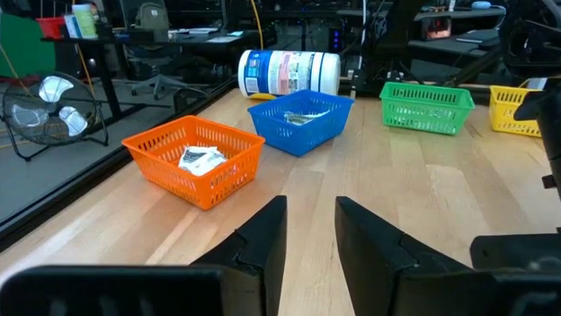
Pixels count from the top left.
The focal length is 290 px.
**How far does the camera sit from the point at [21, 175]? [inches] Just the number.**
83.7

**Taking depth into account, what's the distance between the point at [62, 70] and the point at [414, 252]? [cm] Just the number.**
448.2

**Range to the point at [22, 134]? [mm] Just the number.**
2352

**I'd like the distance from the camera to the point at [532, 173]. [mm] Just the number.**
397

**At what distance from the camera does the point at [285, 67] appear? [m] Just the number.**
0.612

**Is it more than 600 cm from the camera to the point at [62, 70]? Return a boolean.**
false

